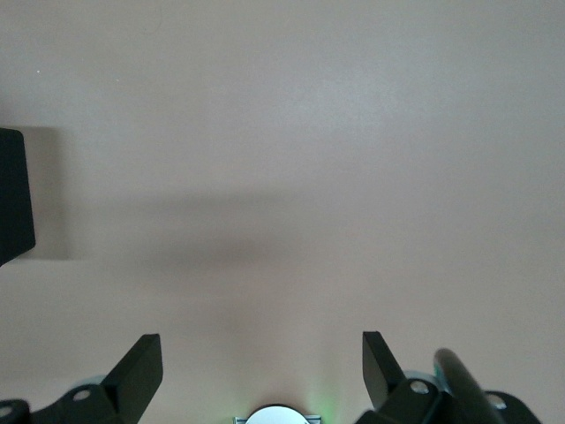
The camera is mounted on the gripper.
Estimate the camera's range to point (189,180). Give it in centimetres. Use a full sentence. Point (189,180) is at a depth of 62.3 centimetres.
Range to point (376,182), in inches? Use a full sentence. Along the camera's viewing axis, point (376,182) is 24.2 inches out.
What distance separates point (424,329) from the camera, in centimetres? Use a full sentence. The range from the camera to point (424,329) is 67.2 centimetres.
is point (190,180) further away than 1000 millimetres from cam No.
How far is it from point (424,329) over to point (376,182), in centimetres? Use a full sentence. The direct distance between point (424,329) and point (376,182) works out to 31.2 centimetres.
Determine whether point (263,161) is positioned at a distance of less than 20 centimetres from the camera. No.
